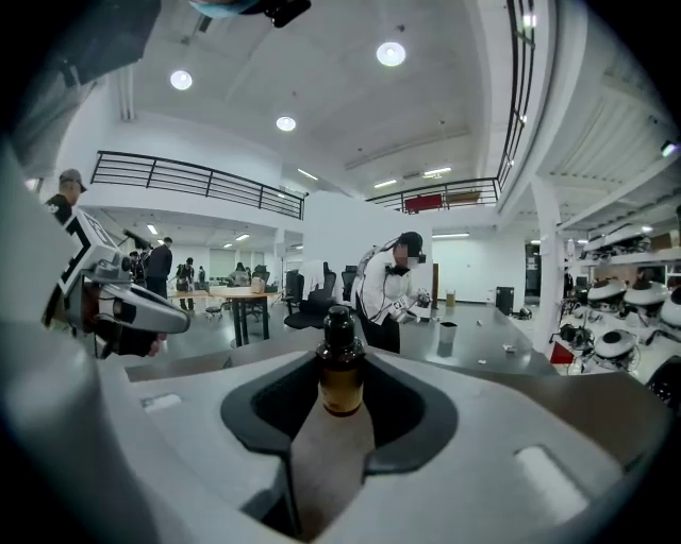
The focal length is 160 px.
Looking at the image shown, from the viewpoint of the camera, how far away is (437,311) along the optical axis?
12.232ft

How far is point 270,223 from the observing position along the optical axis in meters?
4.311

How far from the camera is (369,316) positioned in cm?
129.8

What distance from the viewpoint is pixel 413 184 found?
22.656ft

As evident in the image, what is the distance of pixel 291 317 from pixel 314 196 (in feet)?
13.784

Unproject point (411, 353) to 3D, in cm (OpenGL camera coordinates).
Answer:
(86.2, -97.4, -185.7)

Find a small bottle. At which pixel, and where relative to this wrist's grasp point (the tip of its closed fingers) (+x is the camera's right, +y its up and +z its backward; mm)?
(342, 366), offset (6, -2, 15)

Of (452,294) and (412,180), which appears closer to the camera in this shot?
(452,294)

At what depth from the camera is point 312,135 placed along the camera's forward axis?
4.530m

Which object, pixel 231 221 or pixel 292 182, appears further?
pixel 292 182

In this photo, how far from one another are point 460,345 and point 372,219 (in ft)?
10.175

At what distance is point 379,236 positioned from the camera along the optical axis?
360.9 centimetres

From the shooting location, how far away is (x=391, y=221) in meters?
3.455

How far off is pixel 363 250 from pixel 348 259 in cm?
47.1

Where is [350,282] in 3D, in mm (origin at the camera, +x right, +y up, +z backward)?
(166, -121, -3757)

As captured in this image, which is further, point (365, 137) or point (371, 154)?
point (371, 154)

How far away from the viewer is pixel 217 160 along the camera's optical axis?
3.088 meters

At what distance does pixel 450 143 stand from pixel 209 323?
8.993 m
